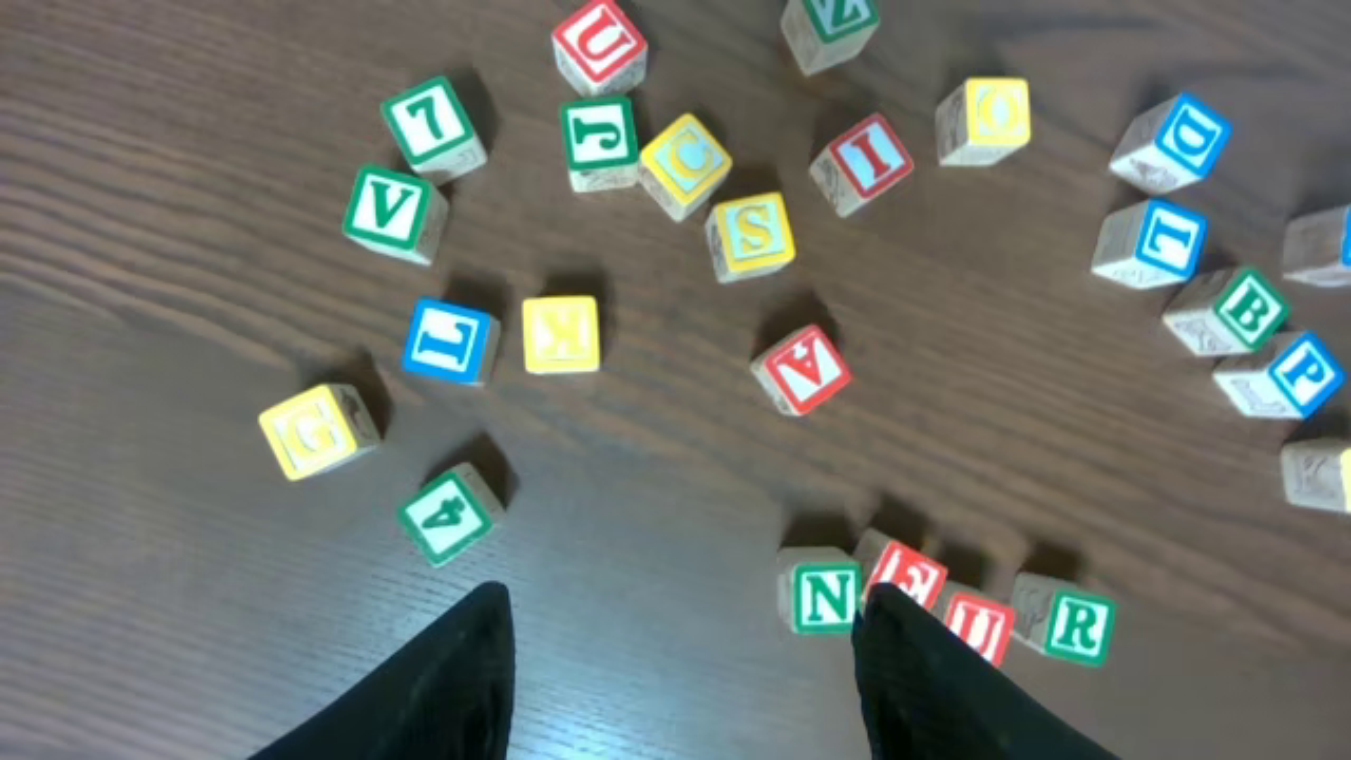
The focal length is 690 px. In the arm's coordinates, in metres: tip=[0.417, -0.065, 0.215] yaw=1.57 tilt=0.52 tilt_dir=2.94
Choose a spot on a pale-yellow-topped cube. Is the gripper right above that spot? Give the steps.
Pale-yellow-topped cube: pixel (560, 317)
Going straight down, the gripper lands at: (620, 477)
Gap right in the picture ≈ -0.026 m
Gap up in the picture ≈ 0.069 m
Picture right, in the arm's axes = (cos(yaw), sin(yaw)) = (cos(1.57), sin(1.57)) = (0.001, 1.000)
Picture up, in the arm's axes = (-sin(yaw), cos(yaw)) = (-1.000, 0.001)
Move = gap right * picture right + gap up * picture up = -0.026 * (0.001, 1.000) + 0.069 * (-1.000, 0.001) = (-0.069, -0.026) m
Goal = tip + move = (0.417, -0.065) + (-0.069, -0.026) = (0.348, -0.091) m
Distance to move = sqrt((-0.069)^2 + (-0.026)^2) = 0.074 m
Lined up (within 0.02 m)? 0.074 >= 0.02, so no
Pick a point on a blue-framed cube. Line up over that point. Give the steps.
Blue-framed cube: pixel (452, 330)
Going straight down, the gripper lands at: (620, 477)
Gap right in the picture ≈ -0.070 m
Gap up in the picture ≈ 0.062 m
Picture right, in the arm's axes = (cos(yaw), sin(yaw)) = (cos(1.57), sin(1.57)) = (0.001, 1.000)
Picture up, in the arm's axes = (-sin(yaw), cos(yaw)) = (-1.000, 0.001)
Move = gap right * picture right + gap up * picture up = -0.070 * (0.001, 1.000) + 0.062 * (-1.000, 0.001) = (-0.062, -0.070) m
Goal = tip + move = (0.417, -0.065) + (-0.062, -0.070) = (0.355, -0.135) m
Distance to move = sqrt((-0.062)^2 + (-0.070)^2) = 0.094 m
Lined up to begin with (within 0.02 m)? 0.094 >= 0.02, so no
